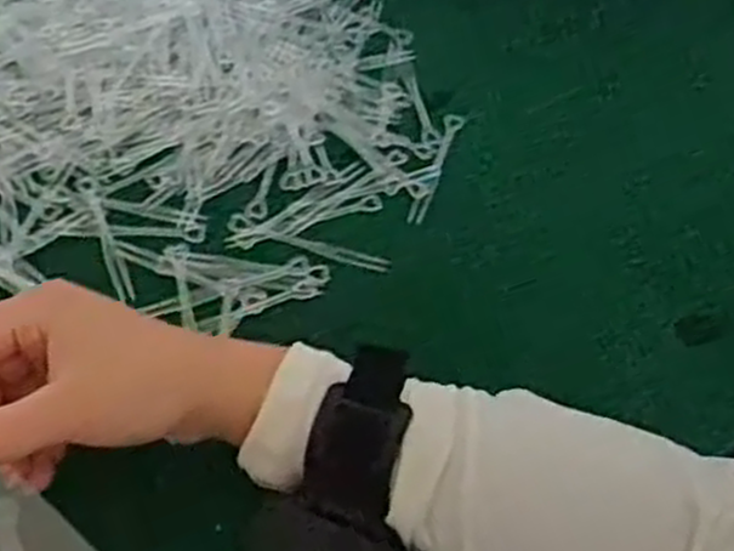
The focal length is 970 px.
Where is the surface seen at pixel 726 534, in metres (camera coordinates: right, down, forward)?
(0.130, 0.094, 0.351)

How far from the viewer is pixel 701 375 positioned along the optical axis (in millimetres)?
691

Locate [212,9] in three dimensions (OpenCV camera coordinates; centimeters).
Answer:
(-9.3, -16.1, 59.3)

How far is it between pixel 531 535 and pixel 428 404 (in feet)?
0.209

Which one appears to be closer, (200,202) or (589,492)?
(589,492)

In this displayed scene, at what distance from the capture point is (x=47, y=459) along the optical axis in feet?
1.359

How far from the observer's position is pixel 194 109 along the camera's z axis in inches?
21.75

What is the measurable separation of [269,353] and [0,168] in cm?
22.1

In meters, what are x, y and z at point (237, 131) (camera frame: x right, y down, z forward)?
(-0.072, -0.080, 0.545)

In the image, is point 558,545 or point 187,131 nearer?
point 558,545

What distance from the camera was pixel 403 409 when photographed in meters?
0.382

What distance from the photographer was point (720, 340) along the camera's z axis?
0.678 meters

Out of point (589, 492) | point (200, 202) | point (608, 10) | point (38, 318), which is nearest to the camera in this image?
point (589, 492)

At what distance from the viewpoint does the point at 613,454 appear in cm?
36.9

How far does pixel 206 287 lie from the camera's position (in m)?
0.487

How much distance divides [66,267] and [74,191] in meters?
0.051

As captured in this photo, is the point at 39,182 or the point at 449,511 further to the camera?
the point at 39,182

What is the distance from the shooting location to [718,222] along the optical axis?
669 mm

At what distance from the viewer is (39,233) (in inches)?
19.91

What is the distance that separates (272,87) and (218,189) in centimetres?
7.6

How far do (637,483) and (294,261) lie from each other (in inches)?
8.38

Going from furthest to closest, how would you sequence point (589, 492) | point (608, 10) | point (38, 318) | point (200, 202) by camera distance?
point (608, 10) → point (200, 202) → point (38, 318) → point (589, 492)

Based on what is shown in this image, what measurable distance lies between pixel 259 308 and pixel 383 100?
159mm
